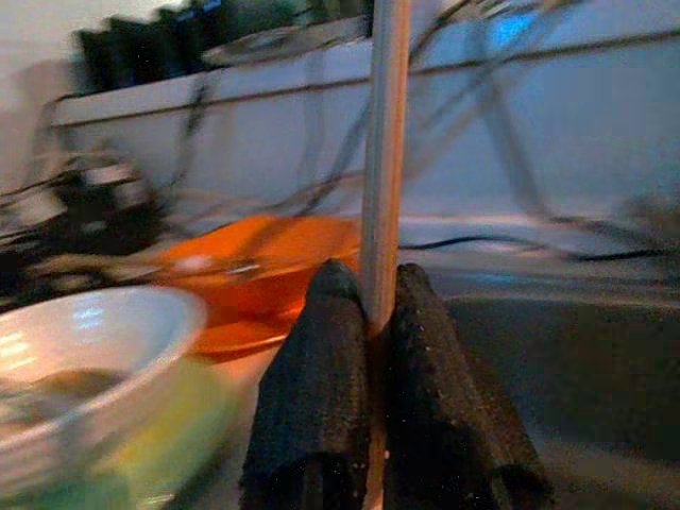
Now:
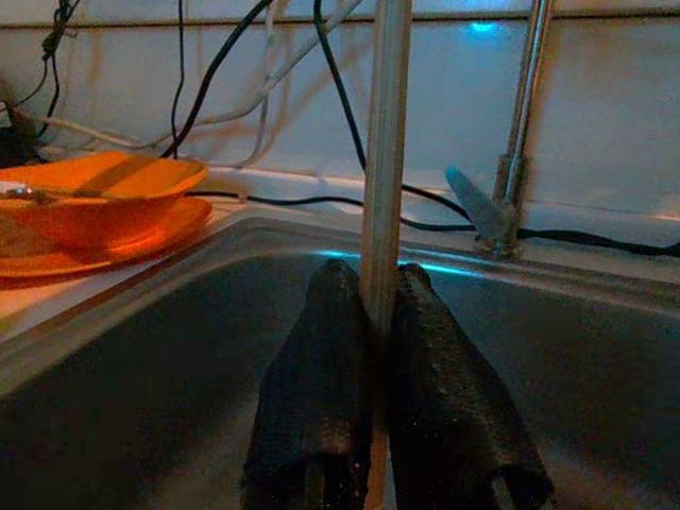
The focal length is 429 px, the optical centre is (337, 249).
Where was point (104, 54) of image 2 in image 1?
[234, 124]
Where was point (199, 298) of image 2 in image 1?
hidden
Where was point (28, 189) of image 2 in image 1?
[203, 261]
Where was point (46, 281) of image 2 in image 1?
[242, 350]
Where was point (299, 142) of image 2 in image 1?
[436, 186]
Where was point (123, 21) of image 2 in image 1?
[255, 92]
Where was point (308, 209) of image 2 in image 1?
[451, 251]
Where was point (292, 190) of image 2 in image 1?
[430, 233]
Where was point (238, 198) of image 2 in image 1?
hidden
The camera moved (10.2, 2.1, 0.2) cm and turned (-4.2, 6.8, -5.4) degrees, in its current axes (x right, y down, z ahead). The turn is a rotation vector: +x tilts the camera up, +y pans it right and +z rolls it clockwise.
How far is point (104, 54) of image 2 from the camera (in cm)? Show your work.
Match in image 1: (234, 124)
Lens distortion: small
With the camera's turn undone = (234, 124) rotated by (4.2, -6.8, 5.4) degrees = (190, 72)
Shift in x = 190 - 104 = 86 px
Pixels from centre = 190 - 337 = -147 px
Depth = (focal length * move right - pixels from centre * move ahead) / shift = (429 * 10.2 - (-147) * 0.2) / 86 = (4375.8 - (-29.4)) / 86 = 4405.2 / 86 = 51.2 cm
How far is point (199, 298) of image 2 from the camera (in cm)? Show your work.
Match in image 1: hidden, so can't triangulate
Estimated depth ~ 34.6 cm
